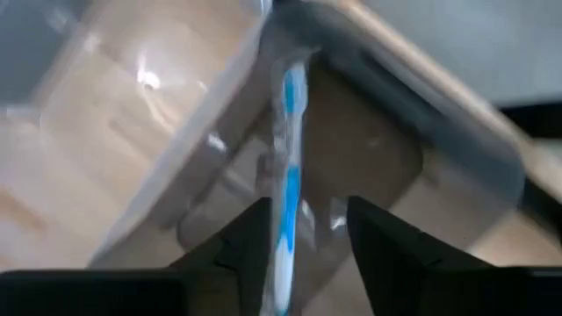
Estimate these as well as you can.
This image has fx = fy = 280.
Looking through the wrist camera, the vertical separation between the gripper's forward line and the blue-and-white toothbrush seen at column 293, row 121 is 1 cm up.
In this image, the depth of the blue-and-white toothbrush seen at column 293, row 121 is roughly 19 cm.
